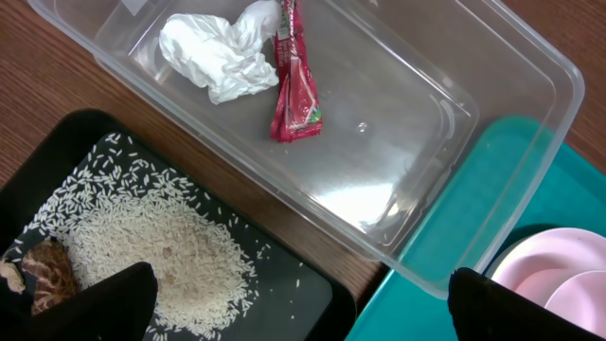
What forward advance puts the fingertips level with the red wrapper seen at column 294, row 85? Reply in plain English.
About 0.183 meters.
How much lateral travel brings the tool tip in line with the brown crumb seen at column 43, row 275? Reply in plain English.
About 0.194 meters to the left, I think.
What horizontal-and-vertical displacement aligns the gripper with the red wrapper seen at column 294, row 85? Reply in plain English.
Needs 0.008 meters to the left and 0.025 meters up to point at the red wrapper seen at column 294, row 85.
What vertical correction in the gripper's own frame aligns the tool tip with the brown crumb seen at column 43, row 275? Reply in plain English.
In the end effector's frame, the vertical correction needed to align with the brown crumb seen at column 43, row 275 is 0.097 meters down.
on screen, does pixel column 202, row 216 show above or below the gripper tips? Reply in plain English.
Pixel column 202, row 216 appears above the gripper tips in the shot.
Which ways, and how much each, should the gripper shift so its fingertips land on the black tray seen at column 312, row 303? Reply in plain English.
To get to the black tray seen at column 312, row 303: 0.009 meters to the right, 0.157 meters down and 0.126 meters forward.
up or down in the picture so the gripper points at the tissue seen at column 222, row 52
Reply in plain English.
Up, in the camera frame.
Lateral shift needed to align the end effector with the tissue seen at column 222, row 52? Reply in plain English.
I'd say 0.058 meters to the left.
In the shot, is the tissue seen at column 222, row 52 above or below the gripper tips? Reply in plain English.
In the shot, the tissue seen at column 222, row 52 is above the gripper tips.
